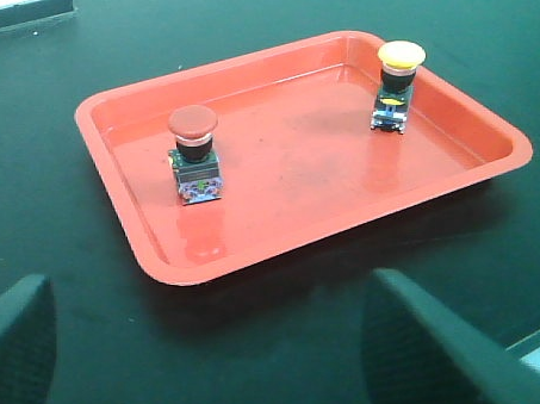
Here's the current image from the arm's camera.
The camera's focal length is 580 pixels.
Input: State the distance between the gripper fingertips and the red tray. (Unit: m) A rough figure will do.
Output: 0.40
